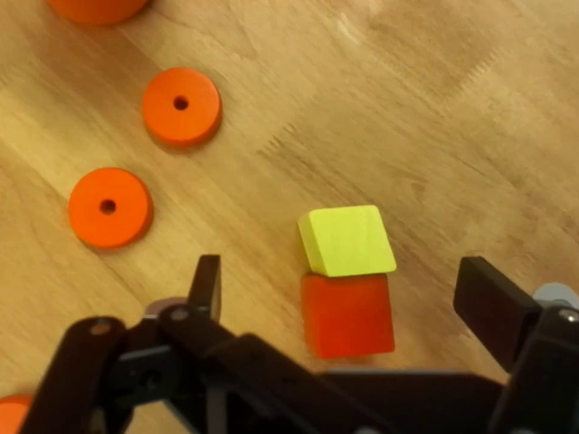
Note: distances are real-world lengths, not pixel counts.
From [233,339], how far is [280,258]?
11.5 centimetres

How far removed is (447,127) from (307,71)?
0.075 m

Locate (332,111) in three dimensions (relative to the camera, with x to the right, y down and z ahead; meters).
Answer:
(0.021, -0.052, 0.220)

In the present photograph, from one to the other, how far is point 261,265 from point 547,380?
0.136m

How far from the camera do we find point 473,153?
0.746ft

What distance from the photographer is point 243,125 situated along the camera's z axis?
0.703ft

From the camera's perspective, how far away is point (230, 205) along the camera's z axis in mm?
210

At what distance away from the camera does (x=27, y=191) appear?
198mm

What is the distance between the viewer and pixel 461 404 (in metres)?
0.089

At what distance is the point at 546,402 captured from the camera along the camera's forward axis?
0.081 metres

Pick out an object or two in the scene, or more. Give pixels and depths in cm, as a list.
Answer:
- yellow block (350, 242): 18.1 cm

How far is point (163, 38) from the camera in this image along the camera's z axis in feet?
0.698

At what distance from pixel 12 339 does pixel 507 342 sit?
0.199 meters

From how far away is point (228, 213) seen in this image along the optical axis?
0.210 meters

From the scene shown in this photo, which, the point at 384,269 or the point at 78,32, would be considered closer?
the point at 384,269

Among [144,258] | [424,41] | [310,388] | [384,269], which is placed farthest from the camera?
[424,41]

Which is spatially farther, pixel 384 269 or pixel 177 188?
pixel 177 188

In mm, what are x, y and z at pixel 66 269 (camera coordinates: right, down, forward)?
(-103, 24, 198)
